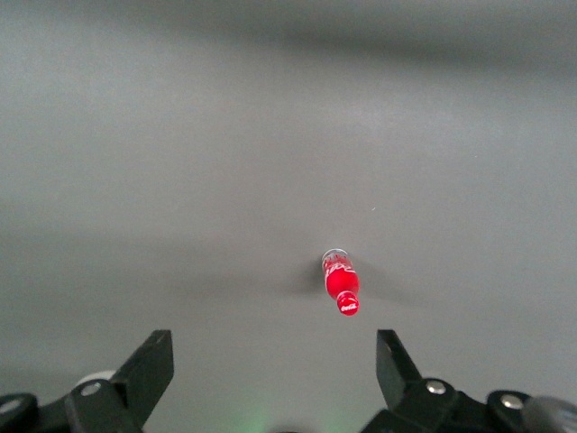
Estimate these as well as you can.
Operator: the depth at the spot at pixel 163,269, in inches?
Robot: 25.4
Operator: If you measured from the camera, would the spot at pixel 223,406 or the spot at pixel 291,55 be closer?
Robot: spot at pixel 291,55
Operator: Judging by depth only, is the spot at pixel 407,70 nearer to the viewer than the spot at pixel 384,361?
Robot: no
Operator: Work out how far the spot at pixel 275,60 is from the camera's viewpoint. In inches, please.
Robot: 22.6
